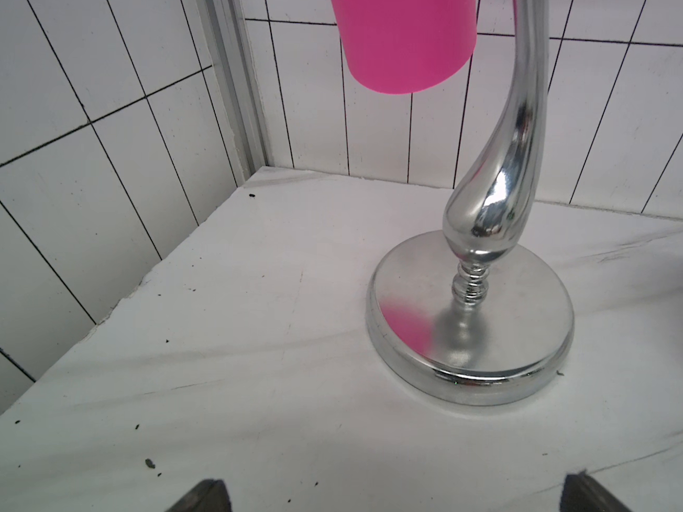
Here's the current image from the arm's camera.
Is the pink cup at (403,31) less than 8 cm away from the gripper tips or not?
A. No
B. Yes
A.
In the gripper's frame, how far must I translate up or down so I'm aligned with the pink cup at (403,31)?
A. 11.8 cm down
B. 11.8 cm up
B.
